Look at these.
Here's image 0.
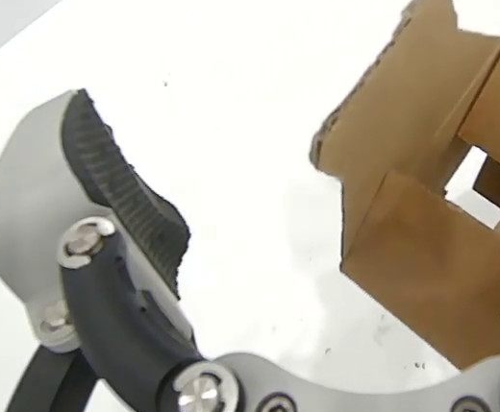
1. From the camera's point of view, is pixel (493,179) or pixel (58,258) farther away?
pixel (493,179)
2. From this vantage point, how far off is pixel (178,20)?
roughly 41.6cm
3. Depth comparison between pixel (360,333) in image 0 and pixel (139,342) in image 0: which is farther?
pixel (360,333) in image 0
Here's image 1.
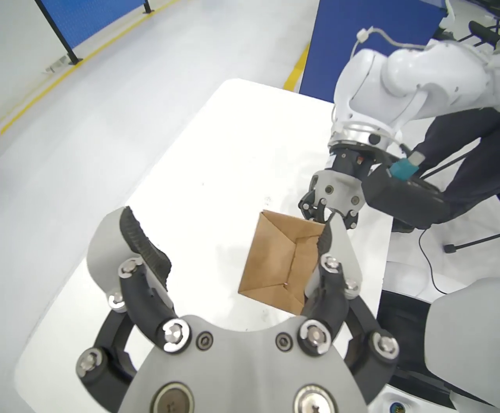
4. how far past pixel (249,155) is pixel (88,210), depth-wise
roughly 70.7cm
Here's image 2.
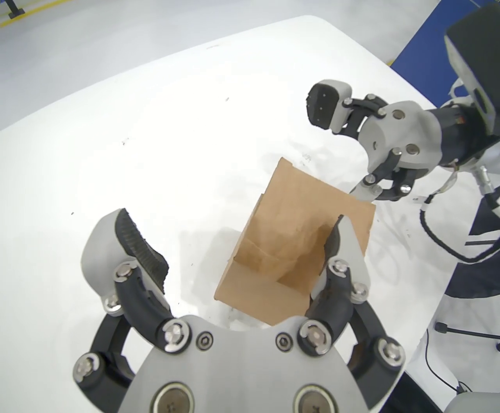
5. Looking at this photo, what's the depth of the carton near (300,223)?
roughly 12.3cm
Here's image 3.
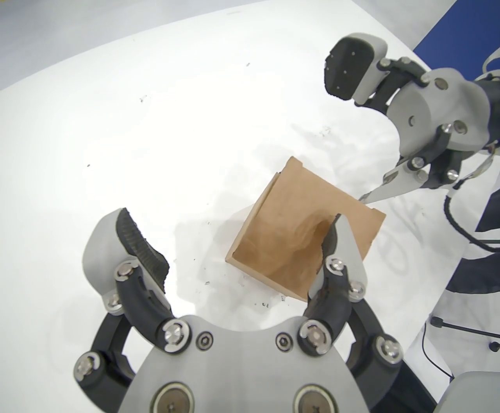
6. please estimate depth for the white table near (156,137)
roughly 23.2cm
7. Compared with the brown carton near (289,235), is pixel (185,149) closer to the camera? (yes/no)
no
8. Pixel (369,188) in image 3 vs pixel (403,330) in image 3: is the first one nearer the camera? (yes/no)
no
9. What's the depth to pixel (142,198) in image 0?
roughly 11.3cm
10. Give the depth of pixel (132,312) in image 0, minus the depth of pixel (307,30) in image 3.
-26.7cm
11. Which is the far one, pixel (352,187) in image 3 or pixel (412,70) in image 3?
pixel (352,187) in image 3
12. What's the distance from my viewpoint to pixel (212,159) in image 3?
roughly 23.7cm
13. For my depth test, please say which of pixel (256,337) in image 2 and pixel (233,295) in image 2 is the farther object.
pixel (233,295) in image 2
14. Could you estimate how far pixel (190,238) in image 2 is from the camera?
roughly 22.5cm
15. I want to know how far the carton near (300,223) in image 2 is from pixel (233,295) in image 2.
roughly 7.8cm
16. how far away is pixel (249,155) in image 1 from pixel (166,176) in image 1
roughly 22.4cm
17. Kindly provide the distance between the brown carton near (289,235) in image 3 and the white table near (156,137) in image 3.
roughly 20.7cm
